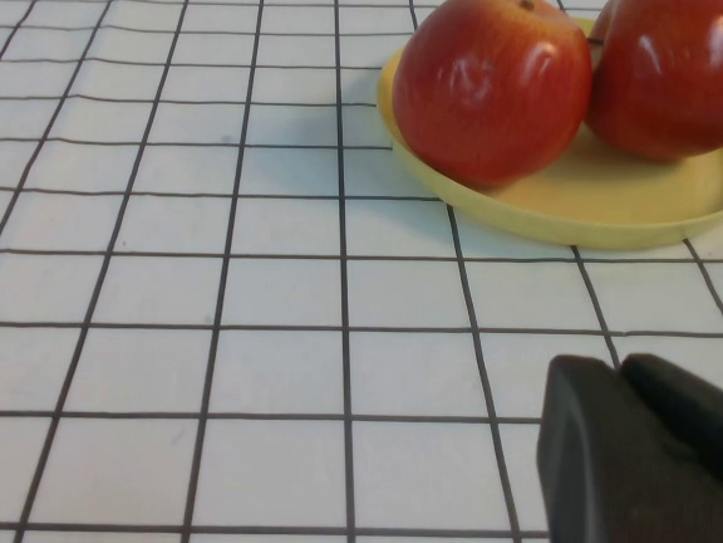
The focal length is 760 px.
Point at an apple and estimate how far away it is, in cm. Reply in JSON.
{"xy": [492, 78], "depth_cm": 29.4}
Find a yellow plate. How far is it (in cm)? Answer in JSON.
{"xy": [599, 197], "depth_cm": 33.9}
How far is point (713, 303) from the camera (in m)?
0.297
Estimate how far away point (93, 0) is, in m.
0.495
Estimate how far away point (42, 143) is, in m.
0.374
